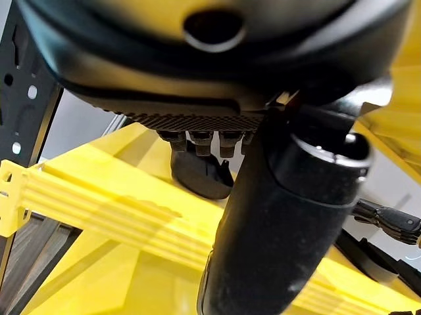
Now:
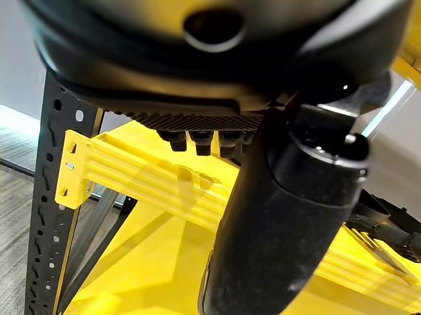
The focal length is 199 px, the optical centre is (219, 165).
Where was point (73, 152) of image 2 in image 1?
[8, 181]
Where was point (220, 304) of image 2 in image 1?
on the gripper
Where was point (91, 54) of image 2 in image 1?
on the gripper
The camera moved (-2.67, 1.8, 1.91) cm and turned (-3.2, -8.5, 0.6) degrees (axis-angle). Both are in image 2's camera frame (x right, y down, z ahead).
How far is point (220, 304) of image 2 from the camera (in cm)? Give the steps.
In image 1: it moves with the camera, so can't triangulate
Estimated depth ≈ 8.7 cm
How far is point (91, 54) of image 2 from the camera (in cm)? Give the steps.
In image 1: it moves with the camera, so can't triangulate
Estimated depth ≈ 4.6 cm
